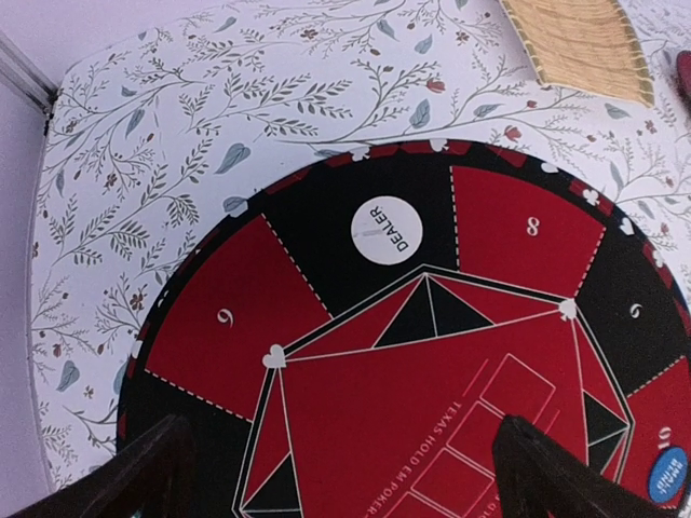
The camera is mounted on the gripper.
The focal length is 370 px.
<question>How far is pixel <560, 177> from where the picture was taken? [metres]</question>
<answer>0.248 m</answer>
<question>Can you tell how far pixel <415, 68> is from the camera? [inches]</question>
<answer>11.0 in</answer>
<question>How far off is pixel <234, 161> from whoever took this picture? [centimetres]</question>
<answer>26.6 cm</answer>
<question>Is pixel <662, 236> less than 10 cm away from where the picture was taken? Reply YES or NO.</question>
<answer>NO</answer>
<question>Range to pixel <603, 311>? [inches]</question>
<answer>8.7 in</answer>
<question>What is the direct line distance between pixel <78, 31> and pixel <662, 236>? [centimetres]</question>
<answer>61.7 cm</answer>
